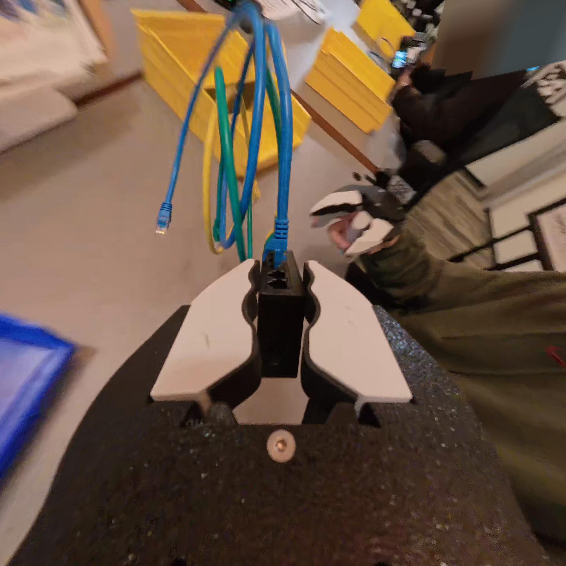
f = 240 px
(1) I'd like the distance from the camera to point (367, 189). (Unit: inches) Roughly is fine. Use a full sentence.
Solution: In camera coordinates, point (367, 189) has a depth of 14 inches.
(2) what is distance of point (442, 182) to the camera
(Unit: inches) Roughly is fine. Use a full sentence.
Solution: Looking through the camera, point (442, 182) is about 119 inches away.
(3) What is the distance between point (49, 74) and point (352, 322), measured point to point (inches)? Roughly is fine. Use a full sentence.
Solution: The vector from point (49, 74) to point (352, 322) has a length of 18 inches.
(4) Distance between point (419, 310) and point (442, 182) please
(Unit: inches) Roughly is fine. Use a full sentence.
Solution: From point (419, 310) to point (442, 182) it is 131 inches.
(5) How far does point (269, 153) lie from the point of view of this shot (inches)? Roughly is fine. Use a full sentence.
Solution: The z-distance from the camera to point (269, 153) is 19 inches.
(6) How far is point (558, 227) from me, looking through this camera (inches)? Roughly is fine. Use a full sentence.
Solution: The estimated depth of point (558, 227) from the camera is 25 inches.
(7) Does point (419, 310) fall at a range of less than 30 inches from the camera?
Solution: Yes
